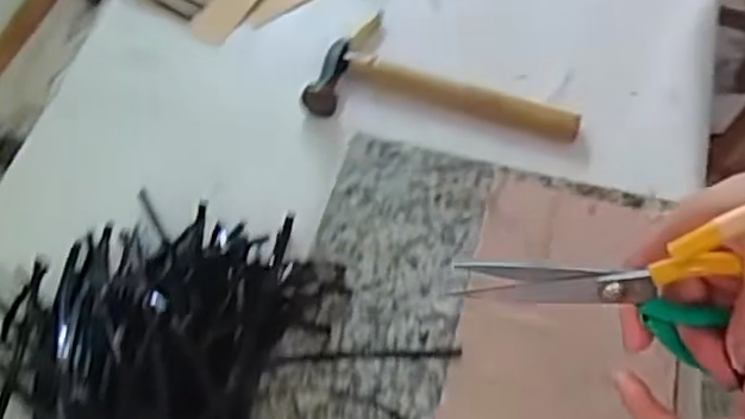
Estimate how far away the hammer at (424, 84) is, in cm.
71.8
